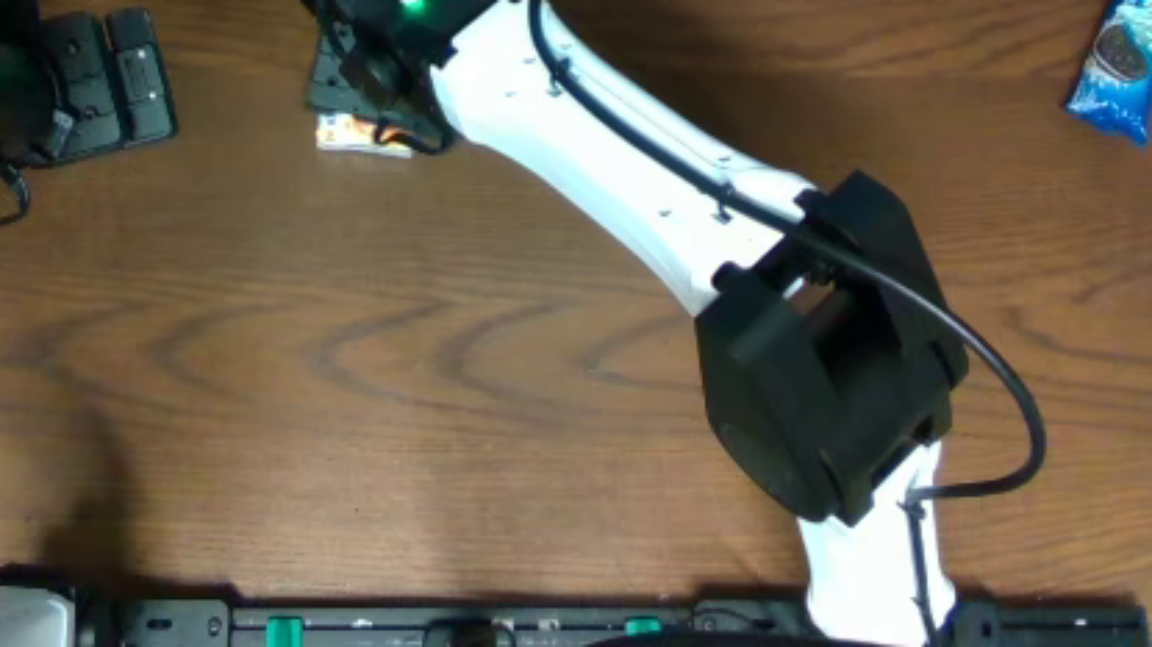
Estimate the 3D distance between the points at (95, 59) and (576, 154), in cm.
22.8
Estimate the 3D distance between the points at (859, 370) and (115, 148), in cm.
34.1
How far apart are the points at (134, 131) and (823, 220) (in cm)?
31.8
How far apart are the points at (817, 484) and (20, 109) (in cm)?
36.2
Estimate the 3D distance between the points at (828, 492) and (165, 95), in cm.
34.4
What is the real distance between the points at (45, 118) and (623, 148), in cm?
25.9
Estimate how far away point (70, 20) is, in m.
0.59
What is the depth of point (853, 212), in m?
0.48
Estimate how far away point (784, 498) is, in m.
0.54
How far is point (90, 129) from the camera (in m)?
0.59
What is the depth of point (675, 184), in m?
0.51
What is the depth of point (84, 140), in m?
0.59
